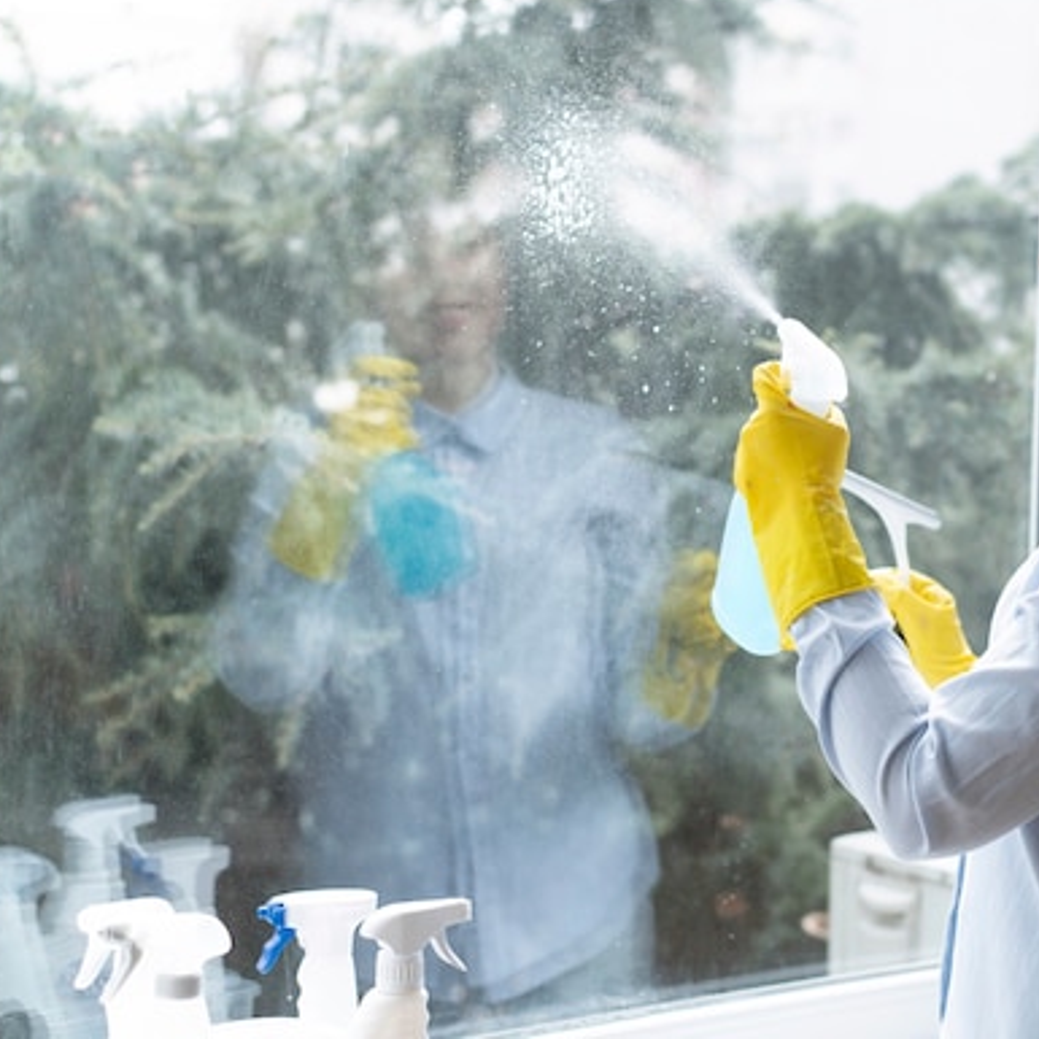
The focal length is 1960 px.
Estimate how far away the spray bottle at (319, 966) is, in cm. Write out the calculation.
Edges: (319, 889), (319, 1025)
Real size ≈ 9.1 cm
Apparent size = 1025 - 889 = 136 px
Distance = focal length × real size / apparent size = 1960 × 9.1 / 136 = 131.1 cm
